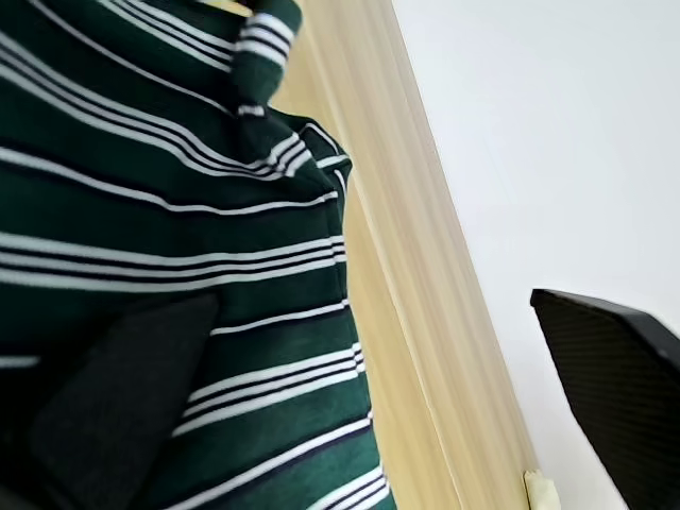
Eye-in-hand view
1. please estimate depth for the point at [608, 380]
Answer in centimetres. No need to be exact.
7 centimetres
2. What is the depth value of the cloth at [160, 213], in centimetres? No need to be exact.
11 centimetres
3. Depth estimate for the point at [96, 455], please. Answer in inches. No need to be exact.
2 inches
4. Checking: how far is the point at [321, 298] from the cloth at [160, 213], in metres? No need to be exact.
0.07 metres
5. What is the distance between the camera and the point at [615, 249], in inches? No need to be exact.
19 inches
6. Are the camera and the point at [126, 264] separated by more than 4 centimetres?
yes
